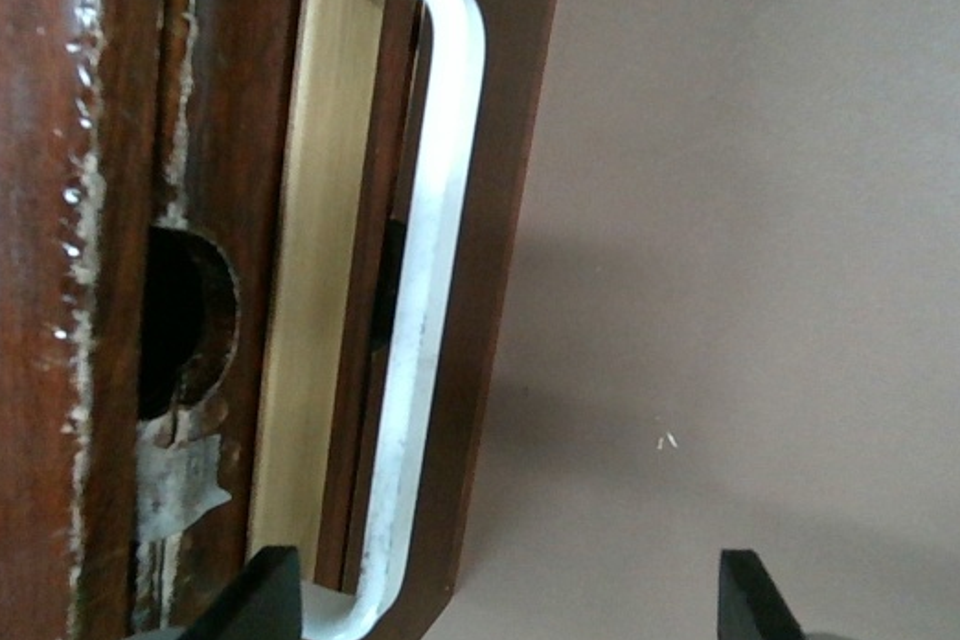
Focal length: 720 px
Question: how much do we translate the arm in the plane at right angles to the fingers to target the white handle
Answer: Shift it 4.5 centimetres to the left and 1.6 centimetres down.

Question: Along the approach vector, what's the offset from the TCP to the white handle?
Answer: About 1.4 centimetres, forward only.

